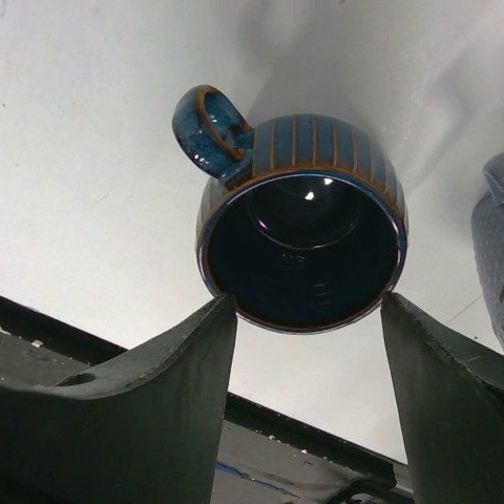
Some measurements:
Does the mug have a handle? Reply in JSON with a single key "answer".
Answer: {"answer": "yes"}
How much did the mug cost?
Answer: I can't tell the mug's price from a photo.
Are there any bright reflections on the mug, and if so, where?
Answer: Yes, small glints inside it.
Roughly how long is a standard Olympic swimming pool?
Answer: An Olympic swimming pool is 50 metres long.
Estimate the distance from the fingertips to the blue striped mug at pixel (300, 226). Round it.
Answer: about 6cm
